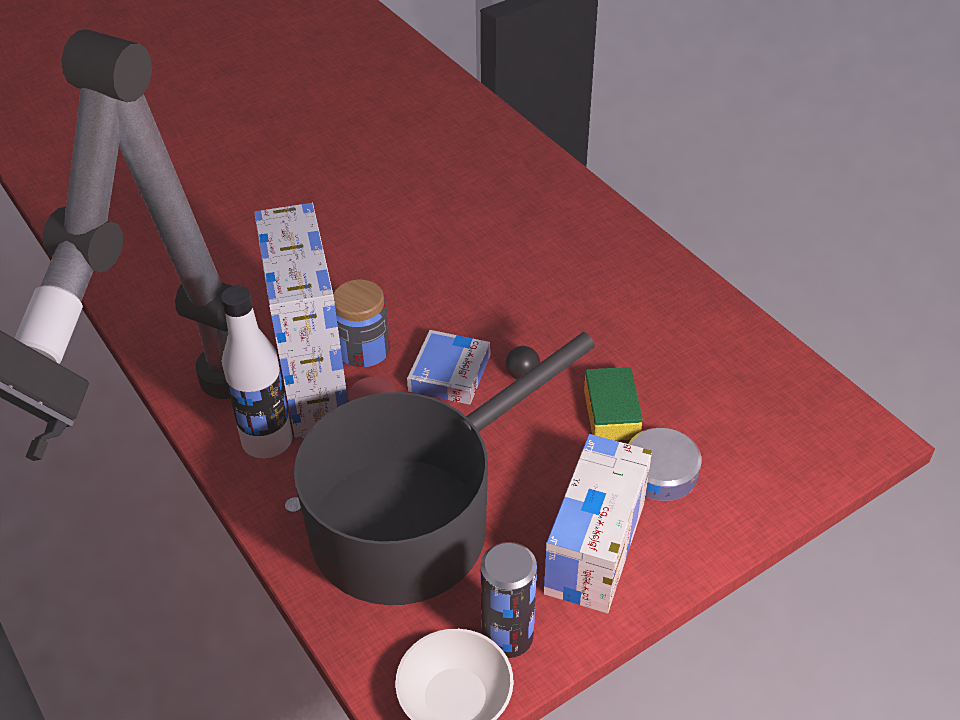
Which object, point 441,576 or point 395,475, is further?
point 395,475

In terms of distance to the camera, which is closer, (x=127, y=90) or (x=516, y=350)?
(x=127, y=90)

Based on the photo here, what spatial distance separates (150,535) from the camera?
227.2 centimetres

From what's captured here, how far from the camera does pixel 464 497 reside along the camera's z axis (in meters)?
1.315

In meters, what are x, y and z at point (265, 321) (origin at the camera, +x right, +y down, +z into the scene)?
(-0.279, -0.050, 1.520)

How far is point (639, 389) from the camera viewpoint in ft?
4.697

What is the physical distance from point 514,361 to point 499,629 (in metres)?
0.382

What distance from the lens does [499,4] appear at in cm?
255.6

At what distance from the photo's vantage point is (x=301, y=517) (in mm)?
1303

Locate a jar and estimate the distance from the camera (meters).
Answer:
(362,323), 1.403 meters

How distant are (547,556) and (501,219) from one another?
62.5 centimetres

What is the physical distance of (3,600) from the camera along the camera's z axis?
7.131ft

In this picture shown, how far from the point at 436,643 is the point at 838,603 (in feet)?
4.018

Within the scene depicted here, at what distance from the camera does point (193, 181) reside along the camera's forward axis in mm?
1727

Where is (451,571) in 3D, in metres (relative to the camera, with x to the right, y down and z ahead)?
(-0.030, 0.220, 1.215)

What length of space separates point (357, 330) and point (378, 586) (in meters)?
0.342

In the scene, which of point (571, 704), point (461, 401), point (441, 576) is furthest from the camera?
point (571, 704)

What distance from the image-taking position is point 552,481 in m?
1.335
